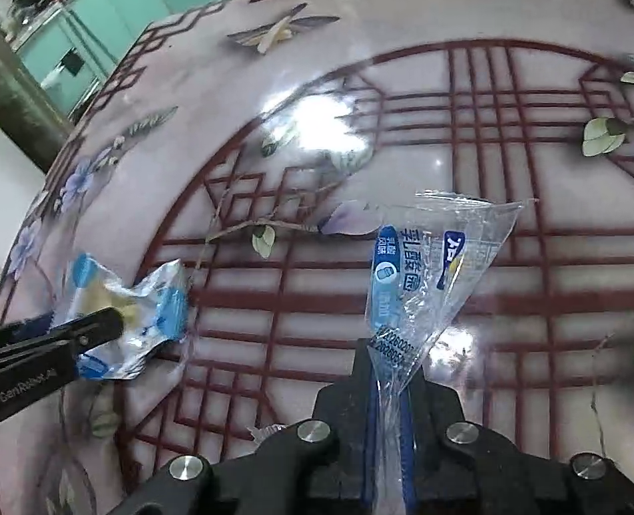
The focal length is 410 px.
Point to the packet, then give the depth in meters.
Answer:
[134,308], 0.228 meters

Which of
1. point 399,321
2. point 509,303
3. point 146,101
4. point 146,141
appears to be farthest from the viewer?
point 146,101

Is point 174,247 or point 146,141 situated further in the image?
point 146,141

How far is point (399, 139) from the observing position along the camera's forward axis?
239 millimetres

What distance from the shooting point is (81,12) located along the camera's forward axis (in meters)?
1.65

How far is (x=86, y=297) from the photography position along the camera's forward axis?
0.23 m

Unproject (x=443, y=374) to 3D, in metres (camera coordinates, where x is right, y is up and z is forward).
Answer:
(0.053, -0.051, 0.166)

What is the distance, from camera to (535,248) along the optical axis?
17.8cm

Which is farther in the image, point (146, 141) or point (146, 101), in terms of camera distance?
point (146, 101)

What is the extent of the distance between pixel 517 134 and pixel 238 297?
0.19m

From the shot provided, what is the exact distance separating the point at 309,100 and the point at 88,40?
2.12m

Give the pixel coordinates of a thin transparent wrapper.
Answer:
(427,281)

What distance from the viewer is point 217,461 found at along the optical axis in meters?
0.18

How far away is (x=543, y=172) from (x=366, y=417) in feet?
0.57

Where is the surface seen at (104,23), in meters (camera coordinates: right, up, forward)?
(-1.264, 1.282, 1.826)

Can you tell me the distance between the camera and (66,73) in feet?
5.36

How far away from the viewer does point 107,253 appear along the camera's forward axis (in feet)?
0.93

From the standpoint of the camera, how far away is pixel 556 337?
15.5 cm

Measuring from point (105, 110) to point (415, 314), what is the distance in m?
0.45
